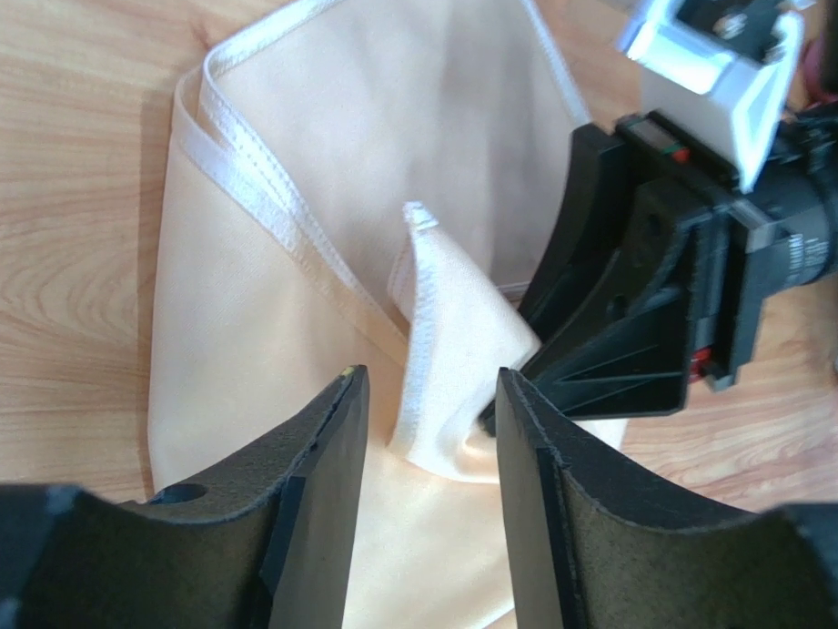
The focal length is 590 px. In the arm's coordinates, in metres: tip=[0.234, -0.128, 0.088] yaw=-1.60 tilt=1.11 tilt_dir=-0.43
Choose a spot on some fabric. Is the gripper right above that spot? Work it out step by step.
Fabric: at (376, 117)
Where the gripper would land: (294, 375)
Offset right in the picture ~ 0.031 m
Offset up in the picture ~ 0.103 m
Picture right, in the arm's axes = (cos(yaw), sin(yaw)) = (cos(-1.60), sin(-1.60)) = (-0.029, -1.000)
Picture up, in the arm's axes = (-sin(yaw), cos(yaw)) = (1.000, -0.029)
Move = offset right * picture right + offset up * picture up = 0.031 * (-0.029, -1.000) + 0.103 * (1.000, -0.029) = (0.102, -0.034) m
Goal = tip + move = (0.234, -0.128) + (0.102, -0.034) = (0.336, -0.162) m
Length of the move = sqrt(0.102**2 + (-0.034)**2) = 0.108 m
Lined up (within 0.02 m)? 0.108 >= 0.02, so no
